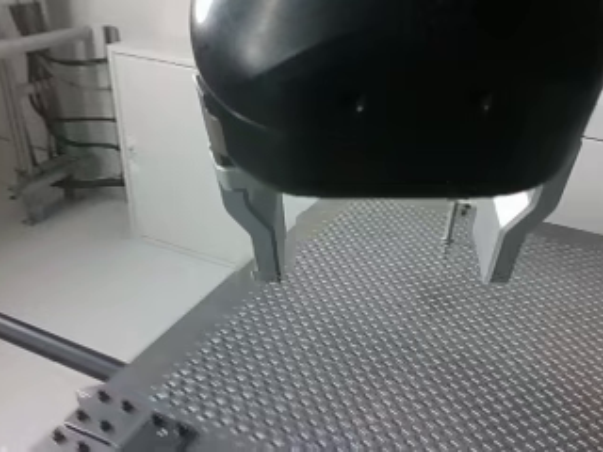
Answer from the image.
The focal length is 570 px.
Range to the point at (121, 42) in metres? 1.98
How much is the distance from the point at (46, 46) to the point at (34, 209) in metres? 0.69
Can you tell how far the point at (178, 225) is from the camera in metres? 2.15
